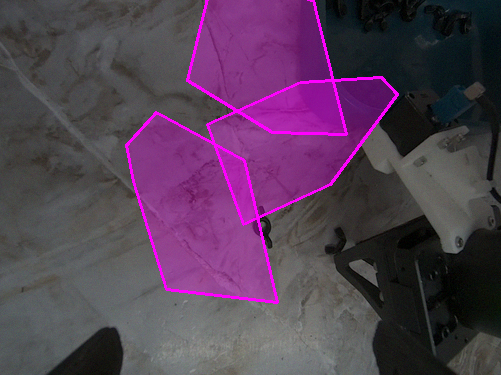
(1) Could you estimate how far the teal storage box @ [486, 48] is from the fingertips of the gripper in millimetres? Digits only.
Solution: 386
